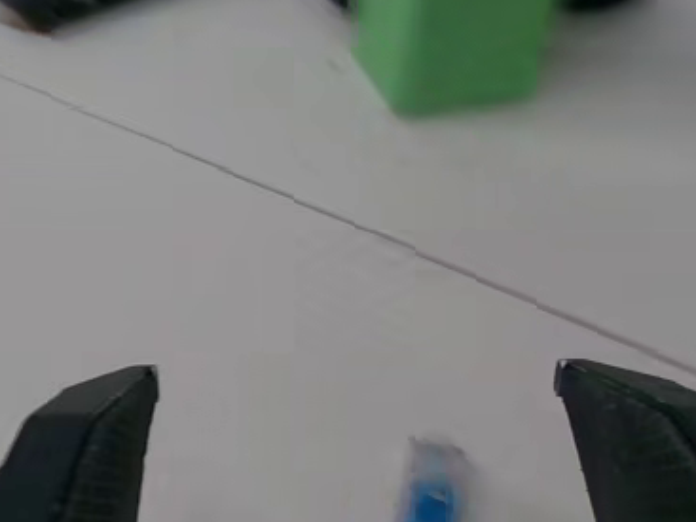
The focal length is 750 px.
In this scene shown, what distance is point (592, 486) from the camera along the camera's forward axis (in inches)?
3.84

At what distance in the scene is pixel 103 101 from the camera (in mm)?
285

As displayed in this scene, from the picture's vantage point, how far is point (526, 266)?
24.0 centimetres

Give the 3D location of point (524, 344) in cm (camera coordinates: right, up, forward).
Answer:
(4.9, -2.4, 21.4)

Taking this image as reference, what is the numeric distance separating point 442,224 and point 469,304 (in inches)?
1.43

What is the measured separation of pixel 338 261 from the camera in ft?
0.760

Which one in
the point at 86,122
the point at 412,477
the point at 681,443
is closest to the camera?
the point at 681,443

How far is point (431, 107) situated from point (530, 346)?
0.117 m

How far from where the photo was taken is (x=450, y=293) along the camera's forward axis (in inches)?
8.94

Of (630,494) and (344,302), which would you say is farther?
(344,302)

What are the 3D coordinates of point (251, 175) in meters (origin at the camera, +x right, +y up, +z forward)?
(-0.033, 0.029, 0.258)

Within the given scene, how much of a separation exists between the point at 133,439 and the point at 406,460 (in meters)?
0.103

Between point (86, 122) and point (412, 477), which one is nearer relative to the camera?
point (412, 477)

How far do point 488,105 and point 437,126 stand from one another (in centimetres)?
2.4

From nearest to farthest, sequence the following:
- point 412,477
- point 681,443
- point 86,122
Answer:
point 681,443 < point 412,477 < point 86,122

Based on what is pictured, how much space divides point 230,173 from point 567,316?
11.9 centimetres

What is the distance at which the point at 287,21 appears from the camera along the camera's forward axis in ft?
1.125

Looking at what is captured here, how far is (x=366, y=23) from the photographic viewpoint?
301 millimetres

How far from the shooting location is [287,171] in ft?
0.860

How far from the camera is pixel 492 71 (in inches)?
11.41

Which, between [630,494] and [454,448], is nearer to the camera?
[630,494]

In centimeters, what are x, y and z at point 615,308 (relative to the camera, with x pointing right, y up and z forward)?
(8.0, -1.5, 23.0)

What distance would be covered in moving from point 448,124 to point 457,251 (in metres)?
0.072
